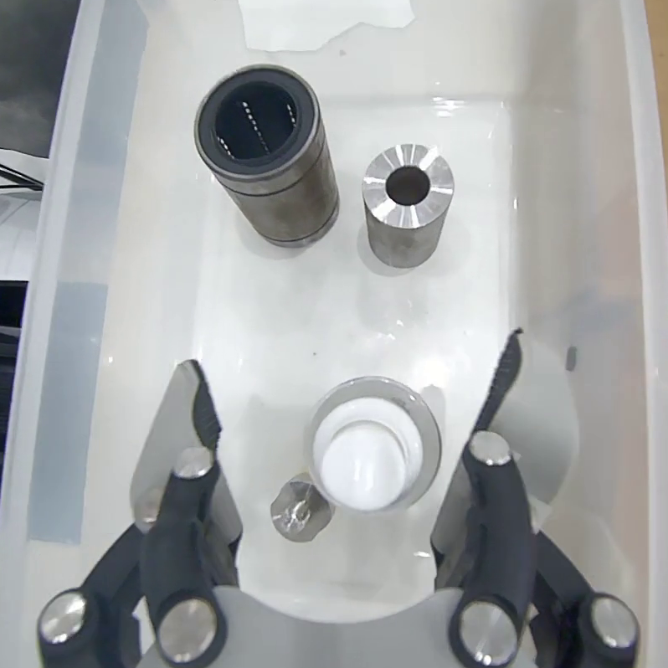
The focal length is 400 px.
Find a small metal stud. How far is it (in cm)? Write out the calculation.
Position in the image: (292, 511)
Edge pixels: (282, 487), (316, 535)
Size in pixels = √((316 - 282)² + (535 - 487)²) = 59 px
True size ≈ 2.4 cm
Depth = focal length × true size / size in pixels = 400 × 2.4 / 59 = 16.3 cm
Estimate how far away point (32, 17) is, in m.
0.32
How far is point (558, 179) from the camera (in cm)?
16.7
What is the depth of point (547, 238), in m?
0.18
